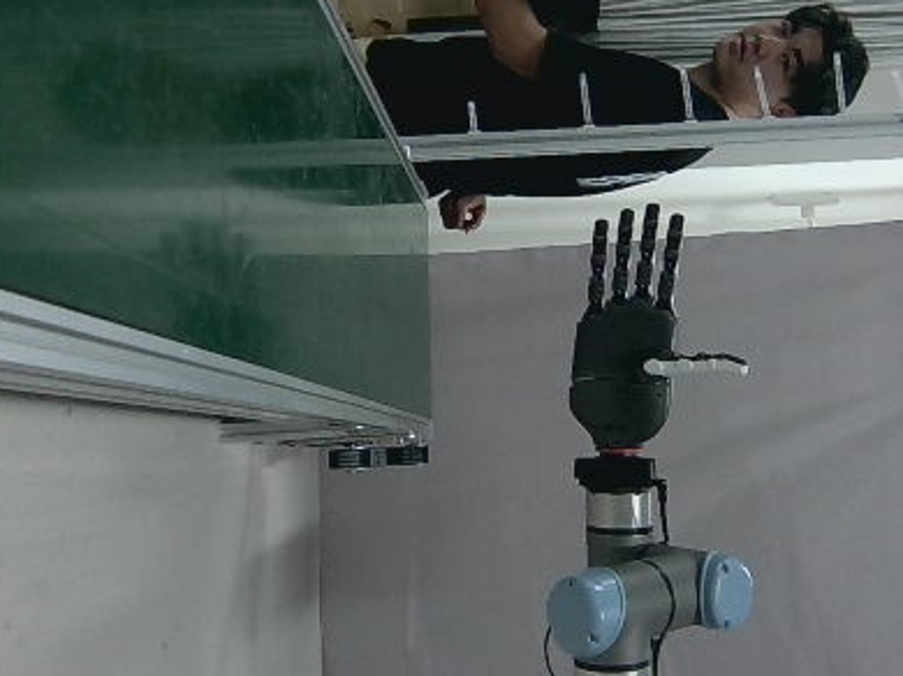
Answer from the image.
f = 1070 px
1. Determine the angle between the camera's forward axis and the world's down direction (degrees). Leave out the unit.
85
